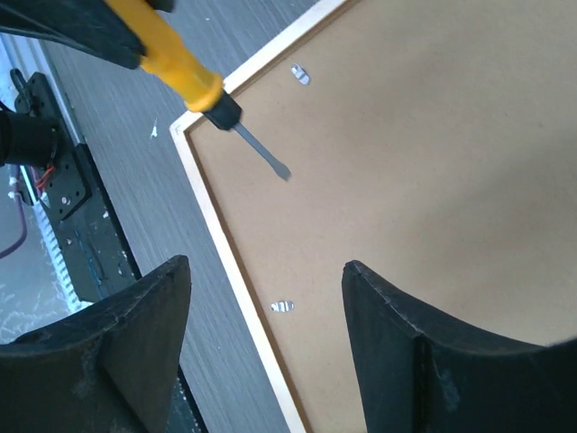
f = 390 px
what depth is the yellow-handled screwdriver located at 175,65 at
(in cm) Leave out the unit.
13.6
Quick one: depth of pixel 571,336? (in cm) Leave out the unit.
24.5
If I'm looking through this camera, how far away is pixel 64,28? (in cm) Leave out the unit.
12.0
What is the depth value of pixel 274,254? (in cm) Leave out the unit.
34.1
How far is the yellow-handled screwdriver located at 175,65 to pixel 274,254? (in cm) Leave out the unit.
22.4
